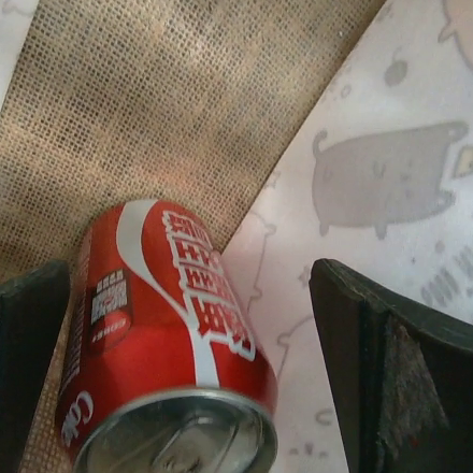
**Question:** Quick sanity check: is the can closer than 12 cm to the end effector tips? (yes/no)
**Answer:** yes

